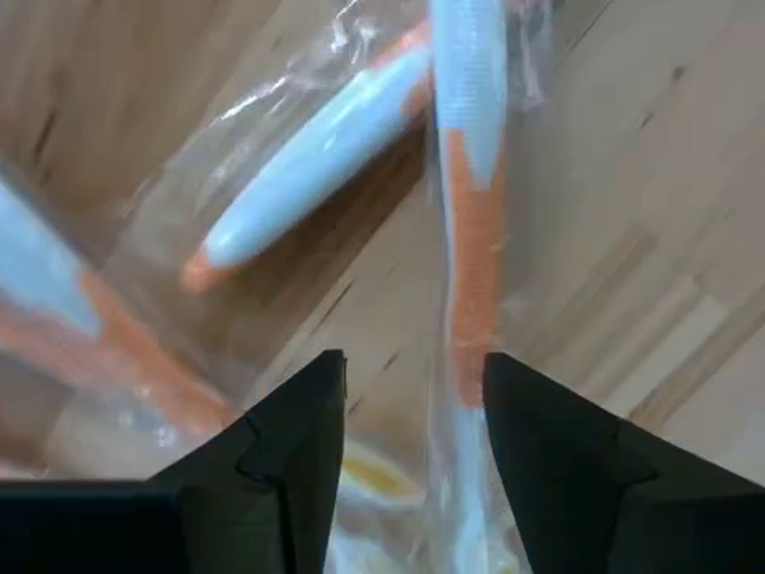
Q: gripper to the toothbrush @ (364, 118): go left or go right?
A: left
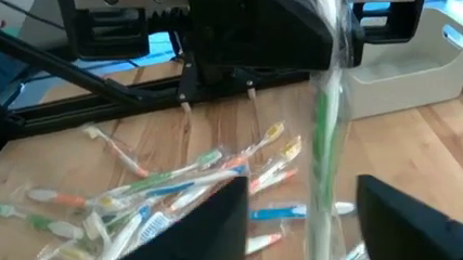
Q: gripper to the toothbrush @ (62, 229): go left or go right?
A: left
